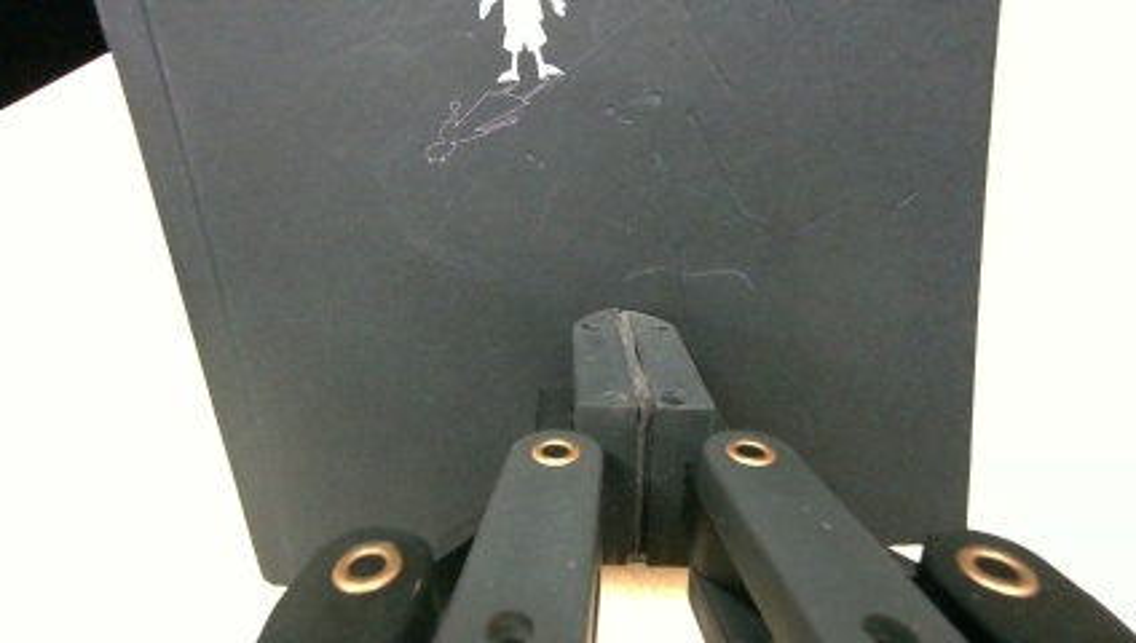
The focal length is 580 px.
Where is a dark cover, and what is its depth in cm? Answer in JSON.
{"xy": [724, 183], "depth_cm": 9.9}
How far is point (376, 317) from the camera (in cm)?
11.5
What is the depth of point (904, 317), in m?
0.11
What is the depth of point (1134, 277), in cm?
17.4
